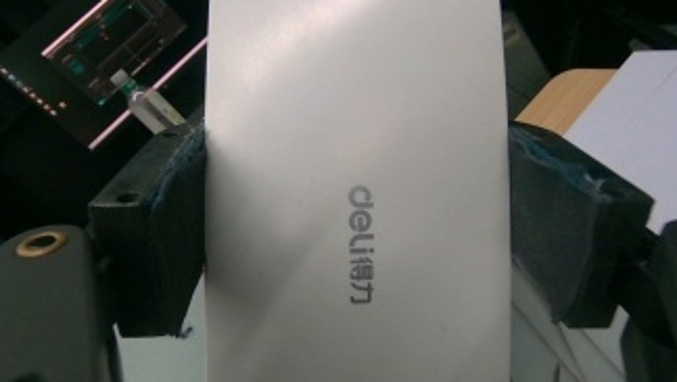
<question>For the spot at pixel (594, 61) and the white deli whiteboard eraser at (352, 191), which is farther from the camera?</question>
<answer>The spot at pixel (594, 61)</answer>
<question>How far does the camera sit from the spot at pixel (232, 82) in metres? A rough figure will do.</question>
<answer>0.09 meters</answer>
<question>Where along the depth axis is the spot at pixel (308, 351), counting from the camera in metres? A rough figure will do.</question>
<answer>0.10 meters</answer>
